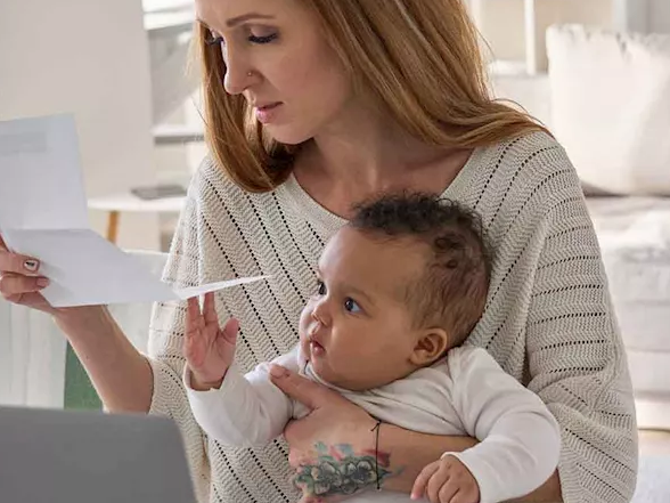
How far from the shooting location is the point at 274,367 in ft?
5.09

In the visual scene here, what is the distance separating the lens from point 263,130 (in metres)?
1.72

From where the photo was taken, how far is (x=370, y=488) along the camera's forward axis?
57.6 inches

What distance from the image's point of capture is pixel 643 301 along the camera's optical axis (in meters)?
3.78

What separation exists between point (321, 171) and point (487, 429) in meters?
0.39

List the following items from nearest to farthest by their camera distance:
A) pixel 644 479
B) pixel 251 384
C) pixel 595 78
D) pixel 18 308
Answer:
pixel 251 384
pixel 18 308
pixel 644 479
pixel 595 78

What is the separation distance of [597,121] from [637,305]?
74 centimetres

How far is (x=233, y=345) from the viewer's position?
1445 millimetres

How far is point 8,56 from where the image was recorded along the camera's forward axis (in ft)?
15.1

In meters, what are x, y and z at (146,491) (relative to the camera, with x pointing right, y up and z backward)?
(-0.09, -0.12, -0.84)

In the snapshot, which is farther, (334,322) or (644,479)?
(644,479)

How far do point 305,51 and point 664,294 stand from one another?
2348 mm

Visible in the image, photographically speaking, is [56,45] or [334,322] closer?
[334,322]

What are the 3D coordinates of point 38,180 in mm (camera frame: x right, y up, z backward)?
(-223, 53, -1246)

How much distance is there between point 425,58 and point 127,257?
0.49 meters

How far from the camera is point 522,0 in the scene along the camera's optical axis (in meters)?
7.06

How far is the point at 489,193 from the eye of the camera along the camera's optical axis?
1642 mm

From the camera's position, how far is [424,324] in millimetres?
1532

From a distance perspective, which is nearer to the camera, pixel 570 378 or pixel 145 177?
pixel 570 378

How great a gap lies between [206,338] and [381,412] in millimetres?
196

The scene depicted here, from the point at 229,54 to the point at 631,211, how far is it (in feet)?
8.96

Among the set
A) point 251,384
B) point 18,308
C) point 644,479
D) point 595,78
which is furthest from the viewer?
point 595,78

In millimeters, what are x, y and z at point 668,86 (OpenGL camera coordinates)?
(848, 421, -4274)
